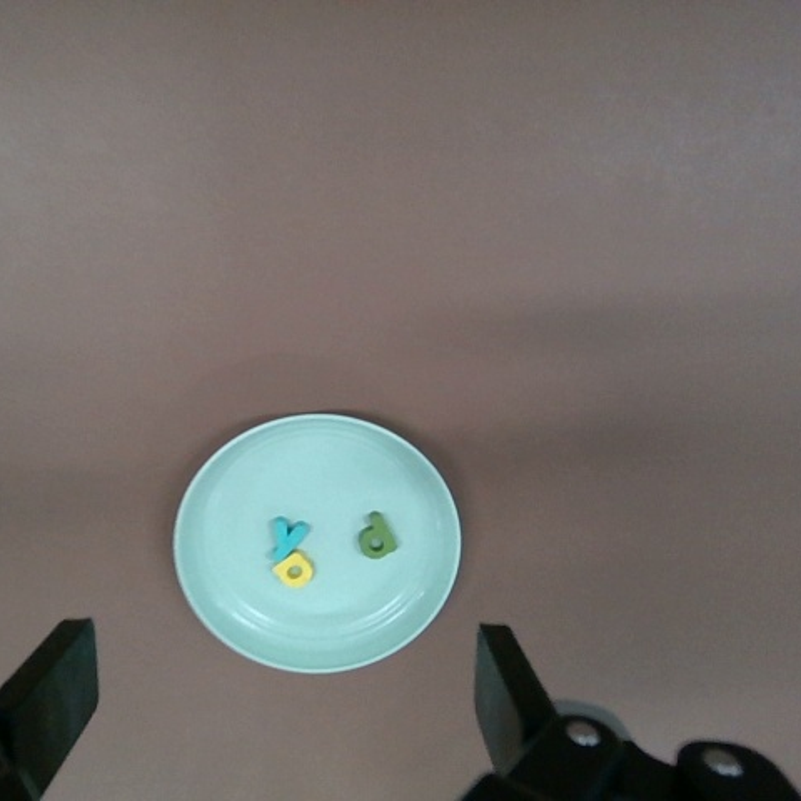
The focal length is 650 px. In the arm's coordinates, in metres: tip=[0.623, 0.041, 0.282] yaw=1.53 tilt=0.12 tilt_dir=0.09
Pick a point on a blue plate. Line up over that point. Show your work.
Blue plate: at (324, 471)
Spot straight below the gripper: (307, 392)
Gap right in the image ~ 0.011 m
Gap up in the image ~ -0.057 m
Image right, in the arm's axes = (cos(yaw), sin(yaw)) = (cos(1.53), sin(1.53)) = (0.041, 0.999)
Image up, in the arm's axes = (-sin(yaw), cos(yaw)) = (-0.999, 0.041)
Move = gap right * image right + gap up * image up = 0.011 * (0.041, 0.999) + (-0.057) * (-0.999, 0.041) = (0.057, 0.009) m
Goal = tip + move = (0.623, 0.041) + (0.057, 0.009) = (0.680, 0.050) m
Length of the move = sqrt(0.057**2 + 0.009**2) = 0.058 m
Lined up to begin with (within 0.02 m)? 0.058 >= 0.02, so no
